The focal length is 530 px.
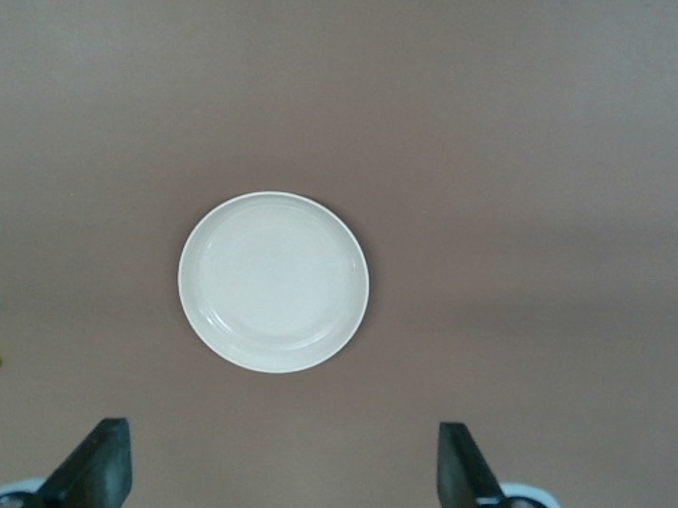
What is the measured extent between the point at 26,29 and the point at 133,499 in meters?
0.555

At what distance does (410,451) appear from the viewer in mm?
622

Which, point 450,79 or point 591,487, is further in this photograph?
point 591,487

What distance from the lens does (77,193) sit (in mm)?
547

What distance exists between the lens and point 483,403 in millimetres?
601

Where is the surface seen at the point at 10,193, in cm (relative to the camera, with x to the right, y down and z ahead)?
(-35.3, -6.6, 54.8)

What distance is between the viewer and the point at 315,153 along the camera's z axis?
53.1 cm

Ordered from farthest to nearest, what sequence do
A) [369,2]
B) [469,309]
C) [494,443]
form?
[494,443] → [469,309] → [369,2]

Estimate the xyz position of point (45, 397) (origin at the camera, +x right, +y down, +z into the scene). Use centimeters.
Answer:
(-35.0, 17.2, 61.5)

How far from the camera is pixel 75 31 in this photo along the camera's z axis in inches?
19.80

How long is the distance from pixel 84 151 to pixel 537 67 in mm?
463

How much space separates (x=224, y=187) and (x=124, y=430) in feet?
1.361

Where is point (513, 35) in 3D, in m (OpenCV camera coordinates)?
(0.166, -0.208, 0.497)

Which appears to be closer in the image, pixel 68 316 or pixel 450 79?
pixel 450 79

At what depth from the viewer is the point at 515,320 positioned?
0.574 meters

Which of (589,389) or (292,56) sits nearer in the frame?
(292,56)

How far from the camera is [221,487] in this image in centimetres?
64.3

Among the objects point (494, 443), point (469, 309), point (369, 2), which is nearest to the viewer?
point (369, 2)

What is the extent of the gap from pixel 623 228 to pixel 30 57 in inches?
24.69

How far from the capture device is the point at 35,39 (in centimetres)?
50.6

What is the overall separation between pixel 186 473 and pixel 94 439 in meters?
0.567

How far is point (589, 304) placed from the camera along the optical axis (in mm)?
568

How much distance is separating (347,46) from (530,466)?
0.513 metres
